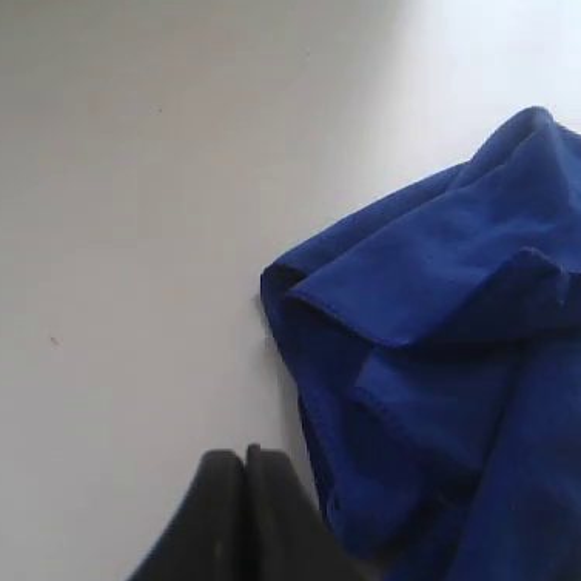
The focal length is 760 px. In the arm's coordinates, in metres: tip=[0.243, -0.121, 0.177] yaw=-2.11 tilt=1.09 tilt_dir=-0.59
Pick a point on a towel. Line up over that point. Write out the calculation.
Towel: pixel (481, 353)
Going straight down, the gripper lands: below the picture
Offset right in the picture ≈ 0.124 m
Offset up in the picture ≈ 0.151 m
Picture right, in the arm's axes = (cos(yaw), sin(yaw)) = (cos(-2.11), sin(-2.11)) = (-0.513, -0.858)
Picture up, in the arm's axes = (-sin(yaw), cos(yaw)) = (0.858, -0.513)
Move = offset right × picture right + offset up × picture up = 0.124 × (-0.513, -0.858) + 0.151 × (0.858, -0.513) = (0.066, -0.184) m
Target = tip + move = (0.243, -0.121) + (0.066, -0.184) = (0.309, -0.305) m
Length of the move = √(0.066² + (-0.184)²) = 0.195 m
Already lined up (within 0.02 m)? 0.195 ≥ 0.02, so no
